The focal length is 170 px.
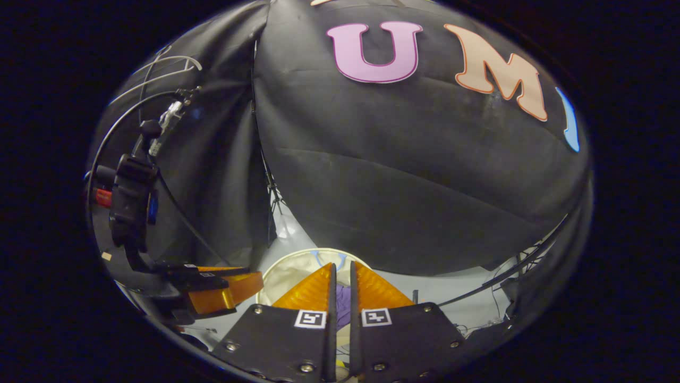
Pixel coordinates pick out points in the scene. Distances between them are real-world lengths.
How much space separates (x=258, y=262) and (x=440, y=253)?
102.4 cm

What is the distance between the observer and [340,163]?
58.1cm

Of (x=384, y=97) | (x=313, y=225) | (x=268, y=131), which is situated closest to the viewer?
(x=384, y=97)

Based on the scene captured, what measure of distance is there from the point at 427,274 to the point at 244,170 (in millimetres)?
1098

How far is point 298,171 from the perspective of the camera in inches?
26.79

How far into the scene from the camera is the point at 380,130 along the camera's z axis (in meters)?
0.462

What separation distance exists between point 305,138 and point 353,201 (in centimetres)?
32.8

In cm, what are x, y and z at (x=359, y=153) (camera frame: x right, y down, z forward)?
(6.0, -15.4, 53.1)

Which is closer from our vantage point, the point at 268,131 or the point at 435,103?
the point at 435,103

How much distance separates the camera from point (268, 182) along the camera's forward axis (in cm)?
83.2

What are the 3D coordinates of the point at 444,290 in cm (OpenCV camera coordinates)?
(62.0, 64.1, 71.7)

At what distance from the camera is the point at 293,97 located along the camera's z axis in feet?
1.613

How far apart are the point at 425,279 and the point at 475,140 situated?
0.891 metres

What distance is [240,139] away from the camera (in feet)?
1.908

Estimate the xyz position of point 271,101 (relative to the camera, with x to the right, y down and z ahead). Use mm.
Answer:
(-276, -424, 527)

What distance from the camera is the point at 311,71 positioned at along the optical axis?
41.3cm

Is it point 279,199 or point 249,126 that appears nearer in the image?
point 249,126

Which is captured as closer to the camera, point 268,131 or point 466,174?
point 466,174

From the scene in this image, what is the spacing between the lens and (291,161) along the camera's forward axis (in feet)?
2.183

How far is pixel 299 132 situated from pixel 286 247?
2.724ft

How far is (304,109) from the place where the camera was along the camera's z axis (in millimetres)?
510

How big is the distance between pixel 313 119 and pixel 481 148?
0.554 metres

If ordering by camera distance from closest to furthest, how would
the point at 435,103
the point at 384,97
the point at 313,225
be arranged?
1. the point at 435,103
2. the point at 384,97
3. the point at 313,225
